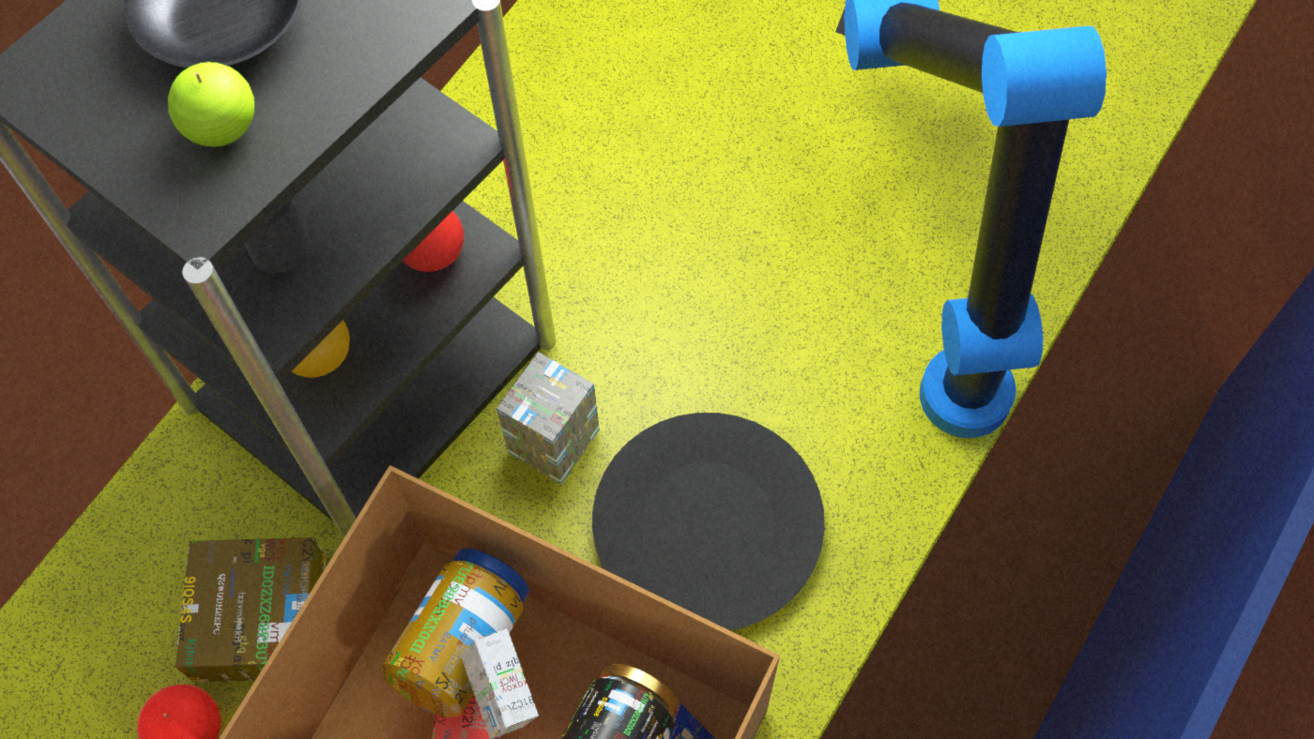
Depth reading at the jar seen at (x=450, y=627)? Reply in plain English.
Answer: About 1.38 metres.
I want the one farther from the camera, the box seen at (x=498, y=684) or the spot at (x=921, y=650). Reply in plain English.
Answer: The spot at (x=921, y=650) is farther.
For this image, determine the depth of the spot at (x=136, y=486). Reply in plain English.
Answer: About 1.63 metres from the camera.
